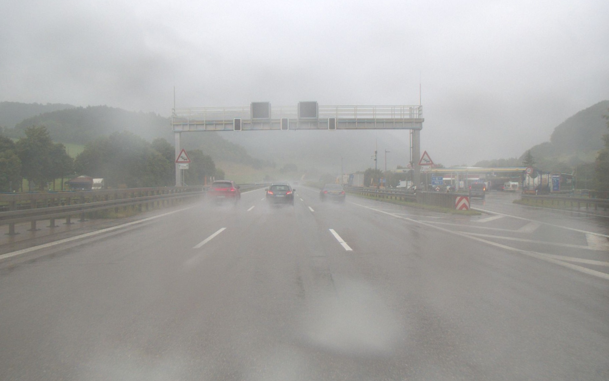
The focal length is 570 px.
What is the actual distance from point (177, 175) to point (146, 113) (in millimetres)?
4709

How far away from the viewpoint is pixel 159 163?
4041 cm

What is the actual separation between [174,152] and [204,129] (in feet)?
16.2

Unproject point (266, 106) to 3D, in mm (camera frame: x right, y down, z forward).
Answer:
(-2988, -6272, 44485)

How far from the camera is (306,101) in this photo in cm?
4463

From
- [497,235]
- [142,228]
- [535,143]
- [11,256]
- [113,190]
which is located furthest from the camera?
[535,143]

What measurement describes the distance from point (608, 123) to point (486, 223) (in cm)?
1301

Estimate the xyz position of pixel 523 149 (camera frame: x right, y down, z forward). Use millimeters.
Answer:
(19989, -3545, 52013)

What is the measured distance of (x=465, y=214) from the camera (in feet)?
96.4

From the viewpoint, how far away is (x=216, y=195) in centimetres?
3550

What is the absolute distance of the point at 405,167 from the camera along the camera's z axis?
1645 inches

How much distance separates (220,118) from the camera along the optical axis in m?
44.2

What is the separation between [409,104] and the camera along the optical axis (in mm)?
41629

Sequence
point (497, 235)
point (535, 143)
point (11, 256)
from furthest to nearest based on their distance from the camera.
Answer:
point (535, 143), point (497, 235), point (11, 256)

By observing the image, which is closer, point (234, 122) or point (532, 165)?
point (234, 122)

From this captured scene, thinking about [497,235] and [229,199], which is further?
[229,199]

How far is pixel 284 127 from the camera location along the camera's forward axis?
44.7 m

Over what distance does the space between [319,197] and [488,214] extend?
16.7 m

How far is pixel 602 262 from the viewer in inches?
459

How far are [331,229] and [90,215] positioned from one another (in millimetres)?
10074

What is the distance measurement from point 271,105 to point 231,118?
329cm

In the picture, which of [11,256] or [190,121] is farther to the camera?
[190,121]

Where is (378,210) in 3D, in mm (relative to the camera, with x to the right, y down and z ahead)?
(5515, 1380, 42295)
